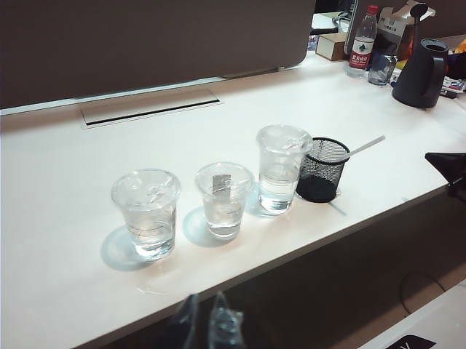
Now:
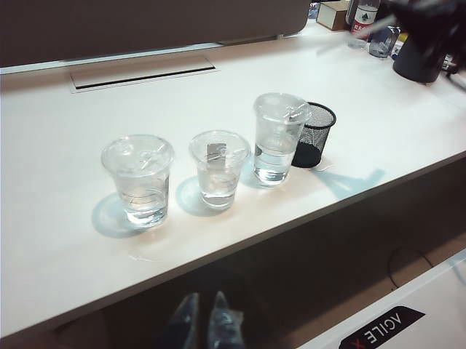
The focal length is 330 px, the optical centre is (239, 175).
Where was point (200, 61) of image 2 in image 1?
[205, 95]
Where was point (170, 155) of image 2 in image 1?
[177, 188]
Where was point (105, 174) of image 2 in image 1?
[114, 207]
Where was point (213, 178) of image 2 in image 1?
[219, 209]
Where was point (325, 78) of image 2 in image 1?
[325, 107]
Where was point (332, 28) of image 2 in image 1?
[331, 59]
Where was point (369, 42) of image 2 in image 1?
[368, 71]
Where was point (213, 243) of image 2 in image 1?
[220, 274]
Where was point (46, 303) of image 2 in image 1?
[56, 338]
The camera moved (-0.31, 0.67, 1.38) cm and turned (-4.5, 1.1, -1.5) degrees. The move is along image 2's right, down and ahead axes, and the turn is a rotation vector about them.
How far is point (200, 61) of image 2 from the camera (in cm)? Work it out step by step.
Same point in image 1: (205, 95)
Lens distortion: small
Corrected for the turn = (205, 95) rotated by (4.5, -1.1, 1.5) degrees = (200, 66)
Disparity in y = 66 - 61 = 5 px, too small to triangulate
Depth by eye ≈ 98.6 cm
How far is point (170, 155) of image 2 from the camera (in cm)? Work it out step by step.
Same point in image 1: (177, 188)
Lens distortion: small
Corrected for the turn = (177, 188) rotated by (4.5, -1.1, 1.5) degrees = (170, 160)
Disparity in y = 160 - 155 = 5 px, too small to triangulate
Depth by eye ≈ 46.0 cm
